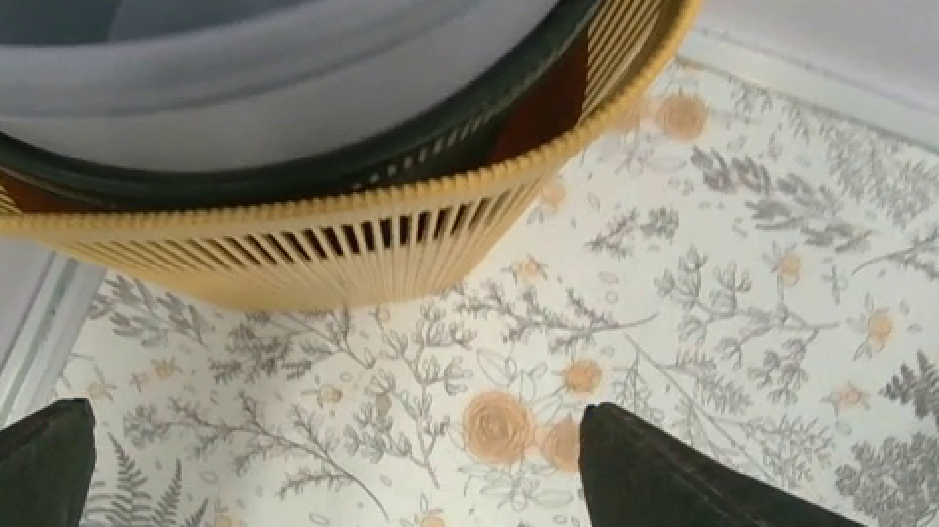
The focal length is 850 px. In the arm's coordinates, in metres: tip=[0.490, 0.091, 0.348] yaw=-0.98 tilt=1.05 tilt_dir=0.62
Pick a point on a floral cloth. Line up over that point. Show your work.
Floral cloth: pixel (833, 302)
Spot straight below the gripper: (376, 446)
Error right in the picture ≈ 0.257 m
Error up in the picture ≈ 0.080 m
Picture right, in the arm's axes = (cos(yaw), sin(yaw)) = (cos(-0.98), sin(-0.98)) = (0.557, -0.830)
Picture up, in the arm's axes = (-sin(yaw), cos(yaw)) = (0.830, 0.557)
Move = error right × picture right + error up × picture up = 0.257 × (0.557, -0.830) + 0.080 × (0.830, 0.557) = (0.210, -0.169) m
Goal = tip + move = (0.490, 0.091) + (0.210, -0.169) = (0.700, -0.078) m
Distance to move = √(0.210² + (-0.169)²) = 0.270 m
Already lined up (within 0.02 m)? 0.270 ≥ 0.02, so no
